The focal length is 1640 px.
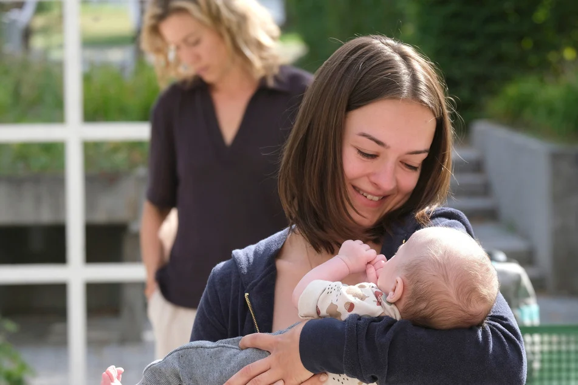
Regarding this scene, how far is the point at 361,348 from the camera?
3014mm

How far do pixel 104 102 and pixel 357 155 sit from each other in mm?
6937

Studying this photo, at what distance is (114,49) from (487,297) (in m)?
7.21

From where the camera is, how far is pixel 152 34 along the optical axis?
6.23 m

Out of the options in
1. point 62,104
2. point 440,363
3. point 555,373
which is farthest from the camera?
point 62,104

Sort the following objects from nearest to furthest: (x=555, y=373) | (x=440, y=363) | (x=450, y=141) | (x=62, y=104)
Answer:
(x=440, y=363)
(x=450, y=141)
(x=555, y=373)
(x=62, y=104)

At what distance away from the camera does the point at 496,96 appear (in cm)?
1923

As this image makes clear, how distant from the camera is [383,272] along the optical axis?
11.0 ft

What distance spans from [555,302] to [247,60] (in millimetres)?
6648

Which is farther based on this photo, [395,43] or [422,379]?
[395,43]

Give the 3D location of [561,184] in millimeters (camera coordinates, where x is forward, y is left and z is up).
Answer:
(12717, -2106, 63)

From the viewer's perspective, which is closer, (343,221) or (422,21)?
(343,221)

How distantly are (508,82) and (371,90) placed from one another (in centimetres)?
1607

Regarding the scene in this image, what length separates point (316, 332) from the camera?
3.12m

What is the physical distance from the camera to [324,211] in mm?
3686

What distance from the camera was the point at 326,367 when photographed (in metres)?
3.10

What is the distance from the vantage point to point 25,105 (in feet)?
32.7

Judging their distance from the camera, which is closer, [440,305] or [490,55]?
[440,305]

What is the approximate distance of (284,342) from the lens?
10.6ft

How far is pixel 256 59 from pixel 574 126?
797 centimetres

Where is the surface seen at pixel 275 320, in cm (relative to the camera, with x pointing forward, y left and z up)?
(362, 3, -28)

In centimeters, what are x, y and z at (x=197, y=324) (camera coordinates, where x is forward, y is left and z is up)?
(368, 20, -30)

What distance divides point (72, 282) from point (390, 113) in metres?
4.60
